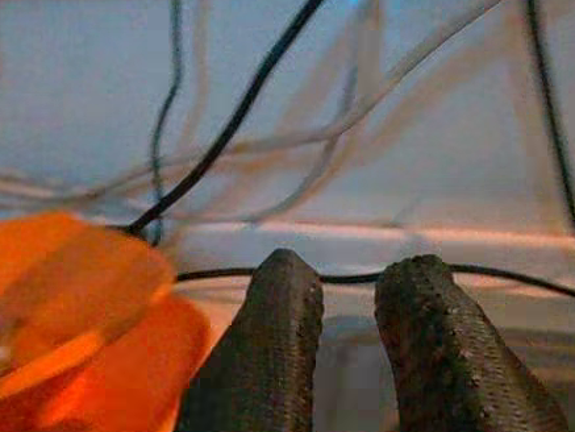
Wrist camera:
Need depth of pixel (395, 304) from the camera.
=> around 9.3 cm
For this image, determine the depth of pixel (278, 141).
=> around 34.7 cm
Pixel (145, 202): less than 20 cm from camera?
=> nope
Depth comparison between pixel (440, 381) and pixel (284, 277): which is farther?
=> pixel (284, 277)
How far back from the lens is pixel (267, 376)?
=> around 6.5 cm
